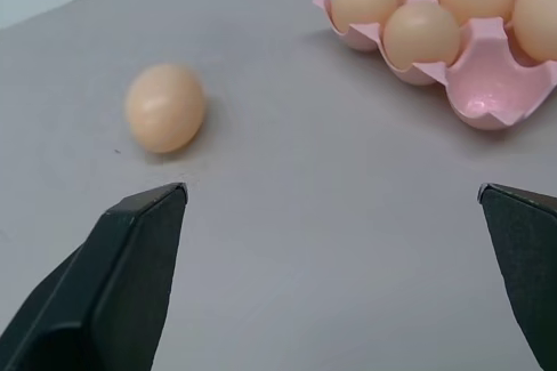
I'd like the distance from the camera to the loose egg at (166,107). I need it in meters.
In camera coordinates, the loose egg at (166,107) has a depth of 0.208 m.
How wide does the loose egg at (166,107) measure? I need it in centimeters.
Measured across, the loose egg at (166,107) comes to 3.9 cm.
